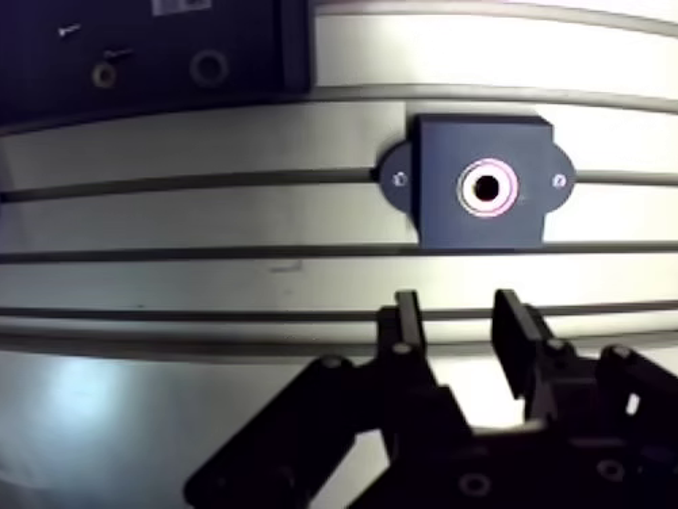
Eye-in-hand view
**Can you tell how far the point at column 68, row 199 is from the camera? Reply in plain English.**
Roughly 32.5 centimetres from the viewpoint.

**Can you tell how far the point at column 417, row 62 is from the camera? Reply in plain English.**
Roughly 27.3 centimetres from the viewpoint.

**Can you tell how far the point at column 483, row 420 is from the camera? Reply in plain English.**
Roughly 38.1 centimetres from the viewpoint.

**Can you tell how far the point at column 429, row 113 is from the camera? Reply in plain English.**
Roughly 28.5 centimetres from the viewpoint.

